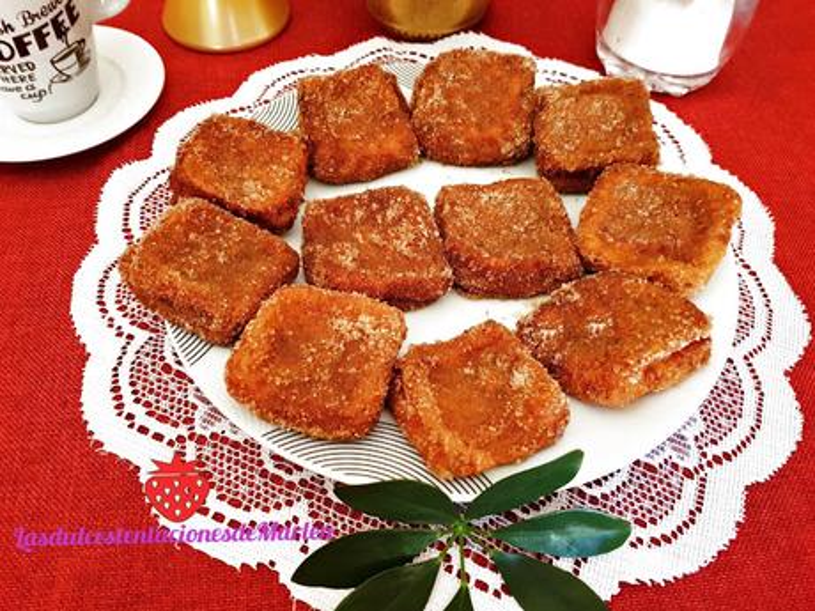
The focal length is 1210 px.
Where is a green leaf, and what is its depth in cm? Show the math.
Position in the image: (360, 556)
Opposite edges: (293, 578), (436, 533)
Apparent size = sqrt((436 - 293)^2 + (578 - 533)^2) = 150 px
Physical size: about 6.4 cm
Depth = focal length * physical size / apparent size = 1210 * 6.4 / 150 = 51.6 cm
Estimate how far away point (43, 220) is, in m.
0.697
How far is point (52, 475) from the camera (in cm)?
58.8
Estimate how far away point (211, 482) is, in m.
0.575
